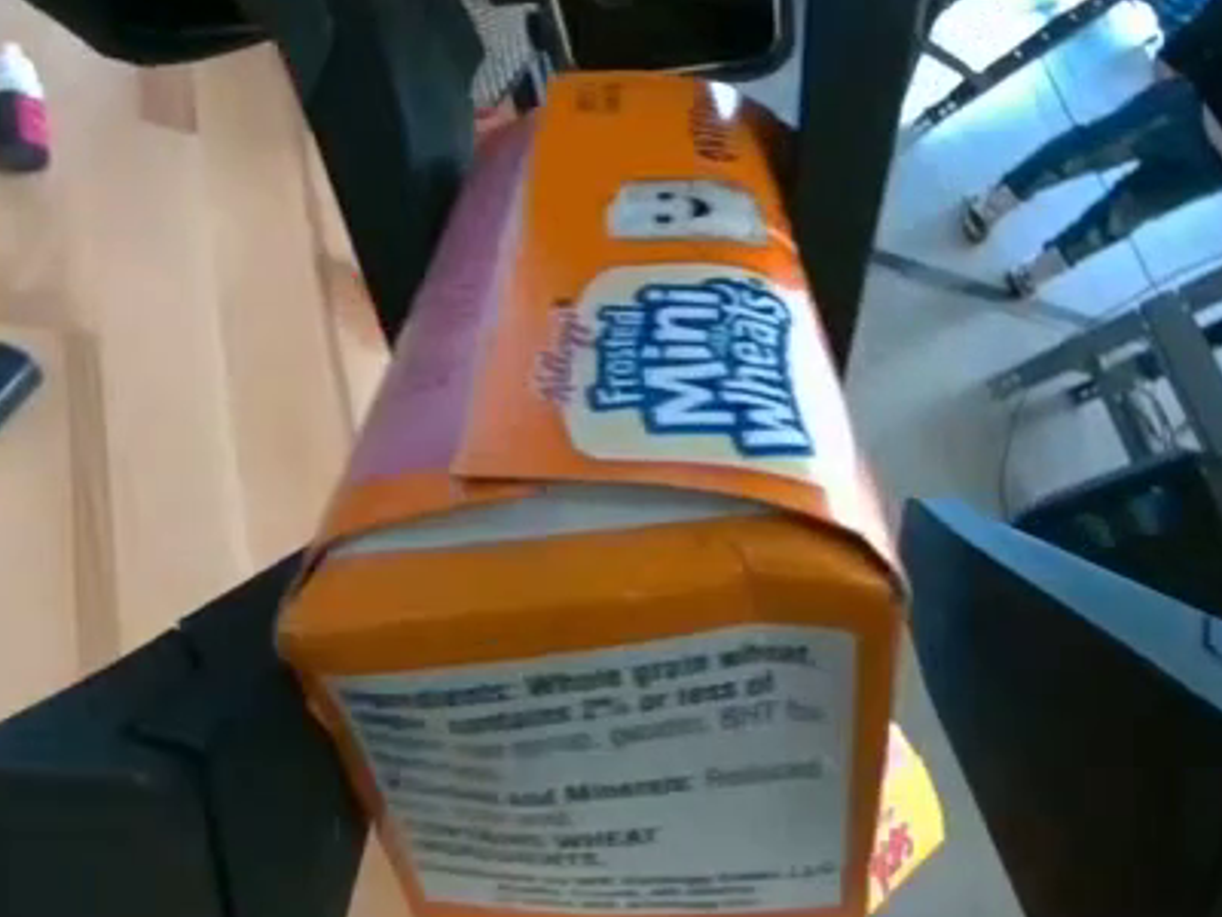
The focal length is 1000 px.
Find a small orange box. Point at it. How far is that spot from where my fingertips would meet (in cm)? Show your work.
Where the fingertips would meet: at (685, 547), depth ≈ 10.9 cm
Small orange box: at (591, 628), depth ≈ 6.7 cm
Forward = object depth - fingertip depth = 6.7 - 10.9 = -4.2 cm
Right of the fingertips ≈ -1.0 cm
Down from the fingertips ≈ -0.2 cm
Straight-line distance = √(forward² + right² + down²) = √((-4.2)² + (-1.0)² + (-0.2)²) = 4.3 cm
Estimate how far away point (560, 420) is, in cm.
7.3
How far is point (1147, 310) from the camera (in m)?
2.584
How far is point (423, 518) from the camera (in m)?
0.071
